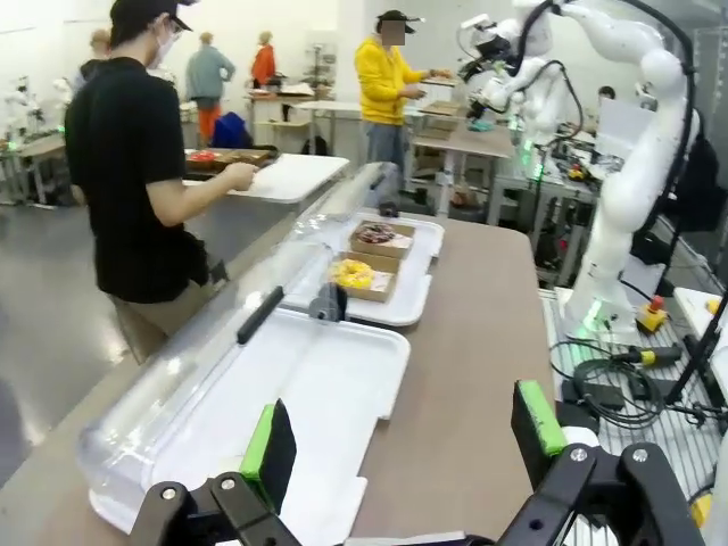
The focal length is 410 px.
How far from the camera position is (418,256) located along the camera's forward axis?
0.92m

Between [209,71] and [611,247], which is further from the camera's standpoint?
[209,71]

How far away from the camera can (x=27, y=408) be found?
53.07 inches

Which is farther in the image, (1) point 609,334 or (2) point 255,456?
(1) point 609,334

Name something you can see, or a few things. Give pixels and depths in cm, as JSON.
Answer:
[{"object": "yellow donut", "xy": [354, 273], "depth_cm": 80.3}, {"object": "chocolate donut", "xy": [378, 234], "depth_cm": 94.8}]

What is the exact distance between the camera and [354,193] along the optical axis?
804 millimetres

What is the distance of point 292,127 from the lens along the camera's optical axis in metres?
3.84

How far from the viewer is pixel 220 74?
12.056 ft

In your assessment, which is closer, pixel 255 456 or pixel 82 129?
pixel 255 456

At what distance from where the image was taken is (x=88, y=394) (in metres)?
1.50

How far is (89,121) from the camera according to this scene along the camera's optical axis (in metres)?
0.65

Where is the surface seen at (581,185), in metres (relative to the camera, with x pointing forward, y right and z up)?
(2.151, 1.336, 0.567)

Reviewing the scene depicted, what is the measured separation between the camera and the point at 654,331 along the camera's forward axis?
91.1cm

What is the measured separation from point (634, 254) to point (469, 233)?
1345mm

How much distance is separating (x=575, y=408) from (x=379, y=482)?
47.5cm

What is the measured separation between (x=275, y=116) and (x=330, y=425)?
3.96 m

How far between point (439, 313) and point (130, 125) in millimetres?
715

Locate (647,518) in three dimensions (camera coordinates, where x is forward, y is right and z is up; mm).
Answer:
(62, 63, -51)
